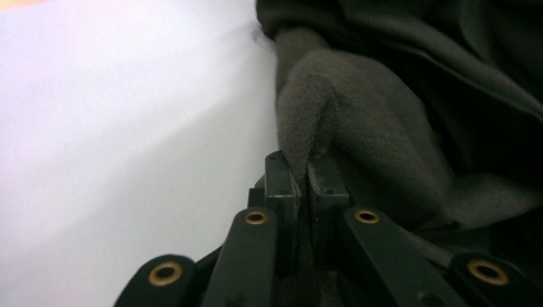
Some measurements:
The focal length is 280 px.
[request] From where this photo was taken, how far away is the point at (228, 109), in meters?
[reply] 0.262
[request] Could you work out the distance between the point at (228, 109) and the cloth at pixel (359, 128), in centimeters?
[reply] 17.4
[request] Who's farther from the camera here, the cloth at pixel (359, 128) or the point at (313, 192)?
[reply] cloth at pixel (359, 128)
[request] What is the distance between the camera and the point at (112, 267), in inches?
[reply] 7.0
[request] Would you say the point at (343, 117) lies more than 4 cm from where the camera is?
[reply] yes
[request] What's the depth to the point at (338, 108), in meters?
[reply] 0.105
